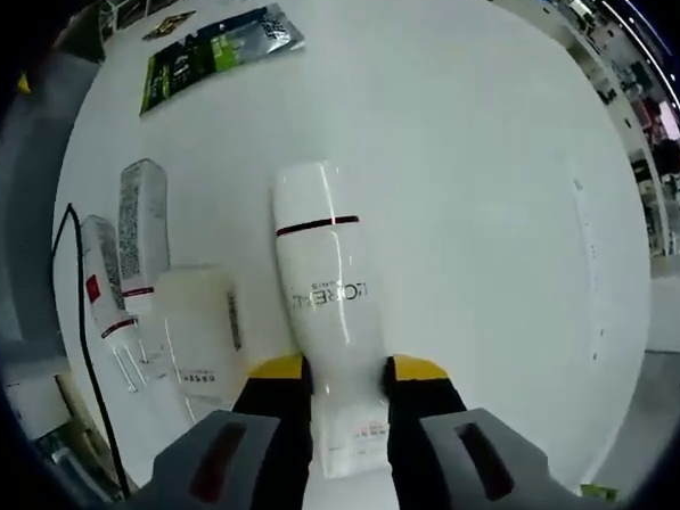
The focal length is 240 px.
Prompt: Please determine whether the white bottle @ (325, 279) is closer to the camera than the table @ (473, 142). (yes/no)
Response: Yes

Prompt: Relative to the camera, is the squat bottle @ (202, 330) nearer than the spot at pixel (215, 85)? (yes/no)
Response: Yes

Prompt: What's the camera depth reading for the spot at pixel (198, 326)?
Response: 90 mm

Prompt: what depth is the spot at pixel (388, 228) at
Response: 141 mm

